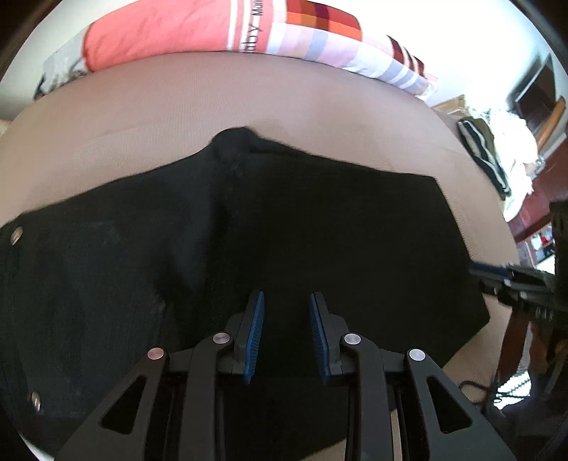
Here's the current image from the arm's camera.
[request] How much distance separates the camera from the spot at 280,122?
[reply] 21.7 centimetres.
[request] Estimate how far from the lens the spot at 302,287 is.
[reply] 13.7 centimetres.
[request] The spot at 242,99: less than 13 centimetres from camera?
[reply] No.
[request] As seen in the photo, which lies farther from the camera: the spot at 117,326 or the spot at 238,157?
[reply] The spot at 238,157.
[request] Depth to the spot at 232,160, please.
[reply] 14.8 centimetres.
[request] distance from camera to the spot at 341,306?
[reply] 14.0 centimetres.
